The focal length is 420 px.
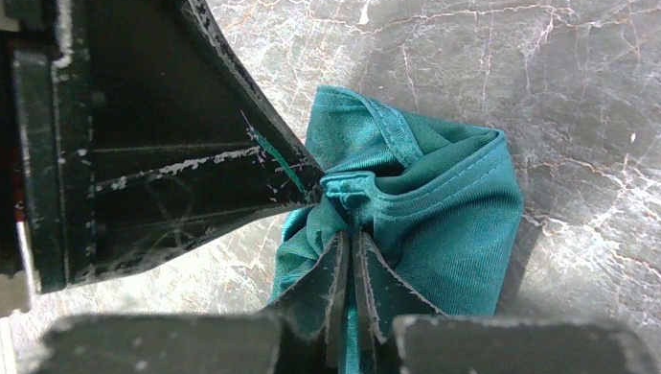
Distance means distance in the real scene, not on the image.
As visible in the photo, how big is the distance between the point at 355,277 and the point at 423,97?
0.083m

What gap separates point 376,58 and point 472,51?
42 millimetres

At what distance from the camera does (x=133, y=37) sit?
0.089 meters

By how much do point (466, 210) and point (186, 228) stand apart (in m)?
0.081

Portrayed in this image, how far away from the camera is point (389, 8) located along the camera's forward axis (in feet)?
0.568

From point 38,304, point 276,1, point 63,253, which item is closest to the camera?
point 63,253

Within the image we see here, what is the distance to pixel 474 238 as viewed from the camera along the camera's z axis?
0.398 ft

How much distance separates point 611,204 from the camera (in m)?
0.111

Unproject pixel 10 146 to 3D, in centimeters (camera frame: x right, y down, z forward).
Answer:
(-5.6, -0.7, 7.6)

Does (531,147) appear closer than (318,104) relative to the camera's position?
Yes

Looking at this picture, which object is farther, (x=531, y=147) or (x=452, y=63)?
(x=452, y=63)

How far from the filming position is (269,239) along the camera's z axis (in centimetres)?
19.4

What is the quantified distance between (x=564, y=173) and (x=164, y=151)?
0.369ft

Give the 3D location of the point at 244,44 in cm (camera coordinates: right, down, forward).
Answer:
(-4.7, -7.8, 23.2)

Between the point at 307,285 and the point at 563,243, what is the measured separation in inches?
3.05

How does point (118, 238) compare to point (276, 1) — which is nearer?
point (118, 238)

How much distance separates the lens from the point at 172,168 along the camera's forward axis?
4.13 inches

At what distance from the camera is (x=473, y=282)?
0.121m

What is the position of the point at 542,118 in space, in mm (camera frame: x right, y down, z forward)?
(67, -22, 127)

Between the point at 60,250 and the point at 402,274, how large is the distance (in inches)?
3.58

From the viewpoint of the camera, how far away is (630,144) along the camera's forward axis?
111 mm

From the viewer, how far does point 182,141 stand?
0.107 m

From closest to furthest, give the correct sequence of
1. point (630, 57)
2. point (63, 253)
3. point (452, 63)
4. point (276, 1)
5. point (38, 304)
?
point (63, 253) < point (630, 57) < point (452, 63) < point (276, 1) < point (38, 304)
